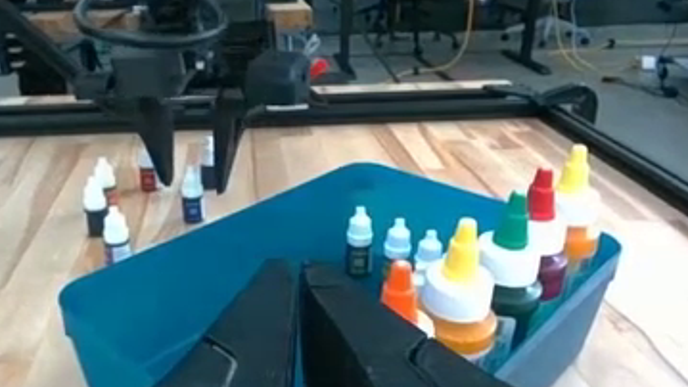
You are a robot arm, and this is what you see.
Question: Let me know the depth of pixel (510,328). Measure in m.
Answer: 0.285 meters, roughly.

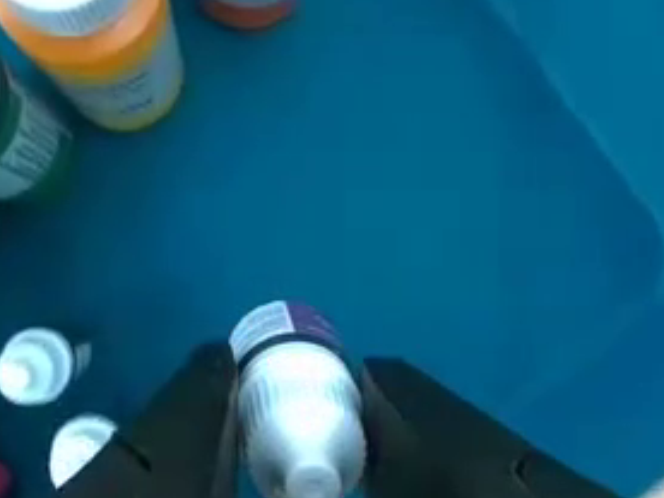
Question: Let me know the depth of pixel (388,196). Measure in m.
Answer: 0.233 meters, roughly.

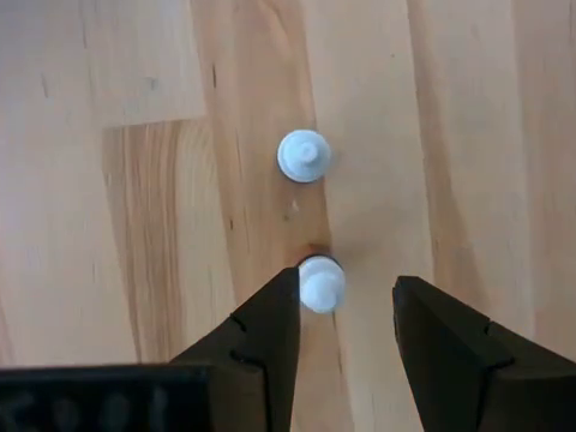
Question: Let me know the depth of pixel (261,70). Measure in m.
Answer: 0.158 meters, roughly.

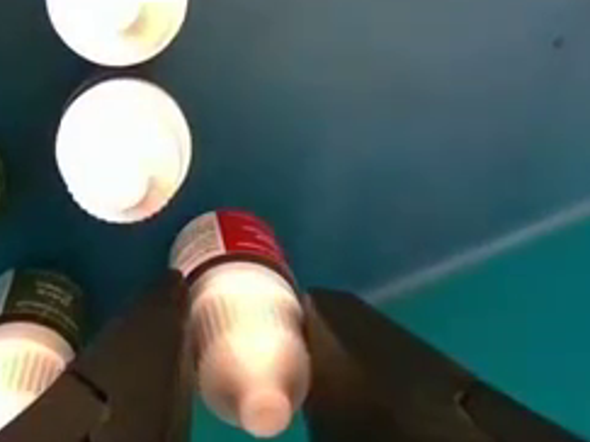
Question: Let me know the depth of pixel (20,47). Measure in m.
Answer: 0.124 meters, roughly.

